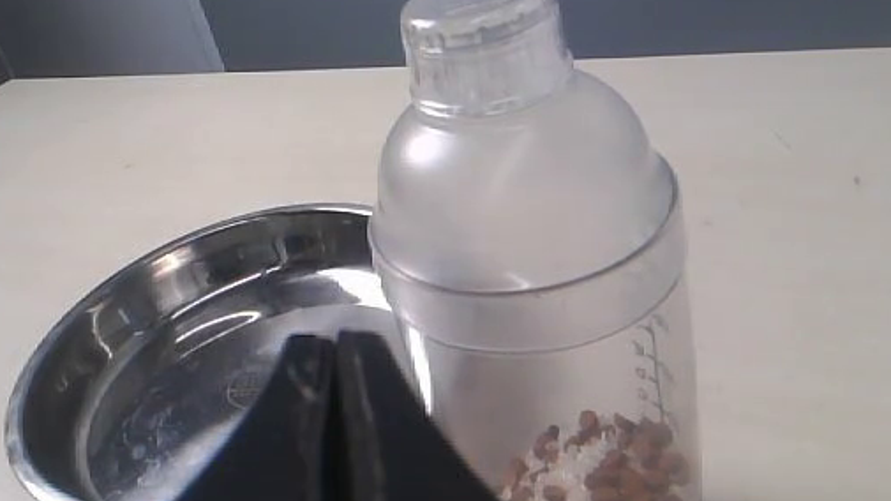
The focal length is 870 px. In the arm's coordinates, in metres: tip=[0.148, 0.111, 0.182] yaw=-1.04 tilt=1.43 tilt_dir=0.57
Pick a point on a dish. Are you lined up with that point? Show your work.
Dish: at (161, 376)
Where the gripper would land if lowered straight down: below the picture
Gap right in the picture: about -0.118 m
Gap up in the picture: about 0.190 m
Picture right, in the arm's axes = (cos(yaw), sin(yaw)) = (cos(-1.04), sin(-1.04)) = (0.506, -0.862)
Picture up, in the arm's axes = (-sin(yaw), cos(yaw)) = (0.862, 0.506)
Move = gap right * picture right + gap up * picture up = -0.118 * (0.506, -0.862) + 0.190 * (0.862, 0.506) = (0.104, 0.198) m
New position = tip + move = (0.148, 0.111) + (0.104, 0.198) = (0.252, 0.309) m
Distance to move = sqrt(0.104^2 + 0.198^2) = 0.224 m
Lined up (within 0.02 m)? 0.224 >= 0.02, so no
